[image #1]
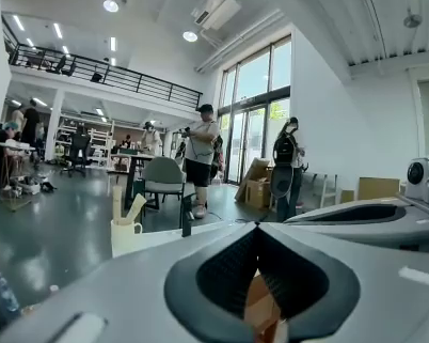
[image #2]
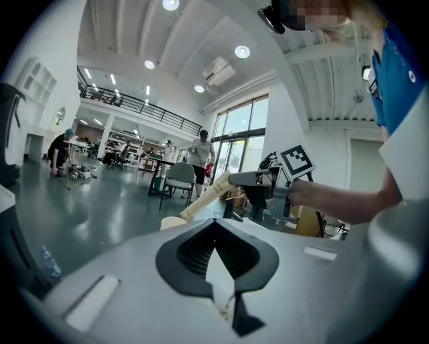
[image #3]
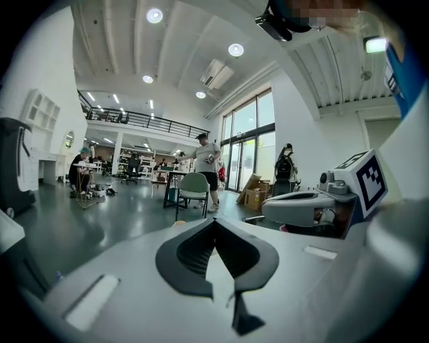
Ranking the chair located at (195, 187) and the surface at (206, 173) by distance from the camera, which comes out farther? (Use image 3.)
the surface at (206, 173)
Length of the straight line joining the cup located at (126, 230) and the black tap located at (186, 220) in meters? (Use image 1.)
approximately 0.25 meters
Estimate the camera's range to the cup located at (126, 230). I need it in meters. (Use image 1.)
approximately 0.57 meters
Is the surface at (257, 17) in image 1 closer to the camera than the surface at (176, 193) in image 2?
no
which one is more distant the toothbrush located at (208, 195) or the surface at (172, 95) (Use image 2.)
the surface at (172, 95)
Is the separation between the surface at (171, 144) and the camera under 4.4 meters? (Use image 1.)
no
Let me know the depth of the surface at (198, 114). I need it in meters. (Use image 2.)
approximately 6.56 meters
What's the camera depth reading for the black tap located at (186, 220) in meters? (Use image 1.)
approximately 0.72 meters
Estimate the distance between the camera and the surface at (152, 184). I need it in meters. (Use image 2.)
approximately 1.78 meters
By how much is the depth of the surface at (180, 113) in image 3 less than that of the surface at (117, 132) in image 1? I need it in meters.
2.74 meters
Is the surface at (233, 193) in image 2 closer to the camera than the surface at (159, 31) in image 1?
yes
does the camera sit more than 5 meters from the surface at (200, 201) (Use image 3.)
no
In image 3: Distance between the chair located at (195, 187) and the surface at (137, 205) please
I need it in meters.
approximately 1.33 meters
